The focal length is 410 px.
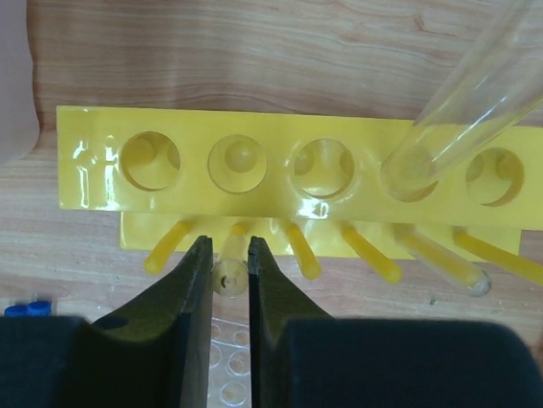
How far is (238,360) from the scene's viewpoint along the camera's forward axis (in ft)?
0.847

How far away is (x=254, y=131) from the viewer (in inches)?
5.78

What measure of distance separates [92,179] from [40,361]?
0.414ft

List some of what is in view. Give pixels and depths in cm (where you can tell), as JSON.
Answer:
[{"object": "small clear tube", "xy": [230, 277]}, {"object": "long clear tube", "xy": [508, 57]}, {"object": "yellow rack", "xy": [82, 182], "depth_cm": 14.6}]

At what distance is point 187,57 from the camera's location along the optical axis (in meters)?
0.229

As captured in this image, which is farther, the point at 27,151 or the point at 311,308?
the point at 27,151

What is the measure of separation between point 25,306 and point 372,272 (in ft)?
0.702

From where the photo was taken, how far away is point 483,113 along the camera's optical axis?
0.099 metres

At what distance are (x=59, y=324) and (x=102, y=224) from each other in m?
0.222

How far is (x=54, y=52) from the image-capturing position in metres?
0.223

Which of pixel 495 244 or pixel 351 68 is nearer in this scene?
pixel 495 244

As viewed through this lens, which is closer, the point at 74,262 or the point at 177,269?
the point at 177,269

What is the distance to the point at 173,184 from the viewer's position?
5.78 inches

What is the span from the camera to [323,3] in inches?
9.00

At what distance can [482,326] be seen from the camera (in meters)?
0.035

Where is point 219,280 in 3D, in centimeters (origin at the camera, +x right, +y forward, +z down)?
(-1.7, 13.1, 2.4)

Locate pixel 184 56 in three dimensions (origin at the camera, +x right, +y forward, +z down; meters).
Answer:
(-0.050, 0.228, -0.083)

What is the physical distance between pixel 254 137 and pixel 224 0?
0.120m
